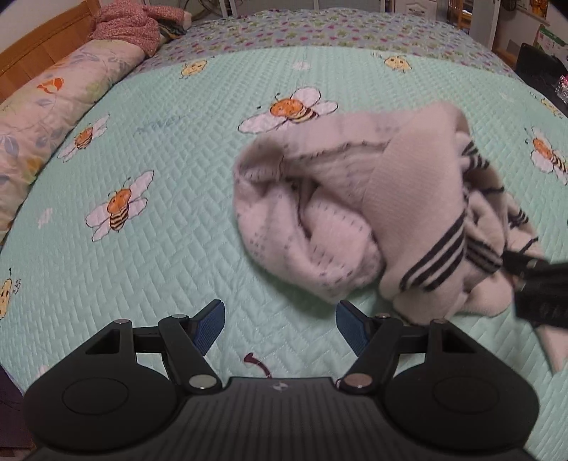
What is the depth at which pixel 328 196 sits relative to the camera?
0.791ft

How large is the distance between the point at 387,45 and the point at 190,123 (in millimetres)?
661

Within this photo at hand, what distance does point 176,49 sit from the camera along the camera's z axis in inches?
32.92

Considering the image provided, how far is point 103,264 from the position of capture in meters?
0.314

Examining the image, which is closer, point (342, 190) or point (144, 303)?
point (342, 190)

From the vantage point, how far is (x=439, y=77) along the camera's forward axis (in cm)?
48.8

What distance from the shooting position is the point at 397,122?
21.3 cm

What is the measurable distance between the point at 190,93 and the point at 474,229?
24.53 inches

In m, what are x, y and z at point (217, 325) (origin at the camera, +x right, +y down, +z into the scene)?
(-0.033, 0.044, 0.130)

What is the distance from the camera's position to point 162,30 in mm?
877

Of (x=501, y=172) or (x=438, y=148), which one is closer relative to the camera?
(x=438, y=148)

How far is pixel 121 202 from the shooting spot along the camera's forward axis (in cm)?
37.3

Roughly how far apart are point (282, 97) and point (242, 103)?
0.080m

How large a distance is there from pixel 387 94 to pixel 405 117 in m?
0.302

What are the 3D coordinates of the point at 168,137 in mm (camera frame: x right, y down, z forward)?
(-215, -198, 446)

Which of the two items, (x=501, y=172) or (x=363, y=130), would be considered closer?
(x=363, y=130)

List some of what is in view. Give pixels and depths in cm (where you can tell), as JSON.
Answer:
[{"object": "pale pink knitted sweater", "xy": [355, 198], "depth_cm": 22.1}, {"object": "red patterned garment", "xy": [131, 25]}, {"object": "mint green bee-print quilt", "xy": [159, 184], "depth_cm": 37.7}, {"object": "wooden headboard", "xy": [38, 49]}, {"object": "floral pillow", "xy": [46, 117]}]

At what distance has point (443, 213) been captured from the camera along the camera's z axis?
0.159 m
